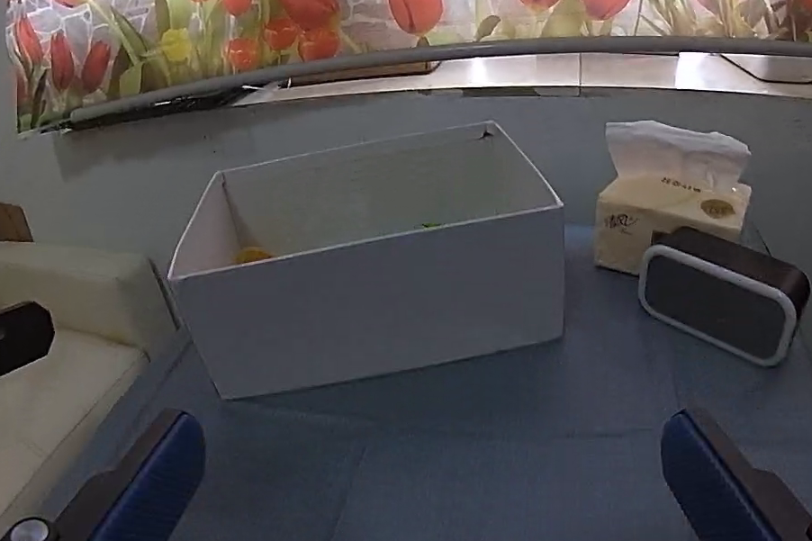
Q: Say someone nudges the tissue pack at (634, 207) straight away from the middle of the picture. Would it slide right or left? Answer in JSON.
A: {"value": "right"}
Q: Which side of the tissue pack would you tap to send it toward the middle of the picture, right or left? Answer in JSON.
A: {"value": "right"}
